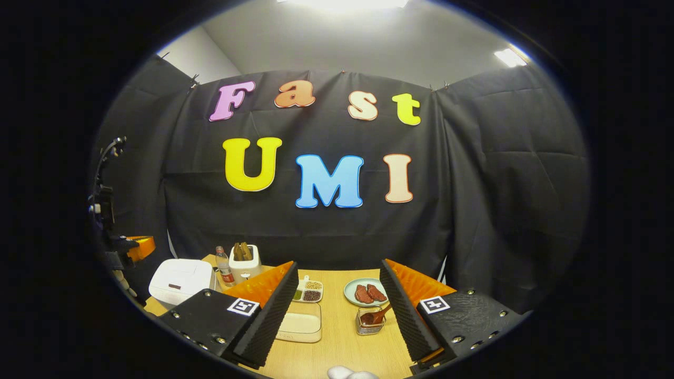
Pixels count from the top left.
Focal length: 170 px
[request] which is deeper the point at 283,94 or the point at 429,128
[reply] the point at 429,128
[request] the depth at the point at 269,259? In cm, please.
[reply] 79.9 centimeters
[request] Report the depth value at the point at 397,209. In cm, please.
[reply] 88.7 centimeters
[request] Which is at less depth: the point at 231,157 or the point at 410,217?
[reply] the point at 231,157
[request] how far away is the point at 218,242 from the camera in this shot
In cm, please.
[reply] 74.7 centimeters
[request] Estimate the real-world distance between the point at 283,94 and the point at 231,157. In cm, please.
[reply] 50.4 centimeters
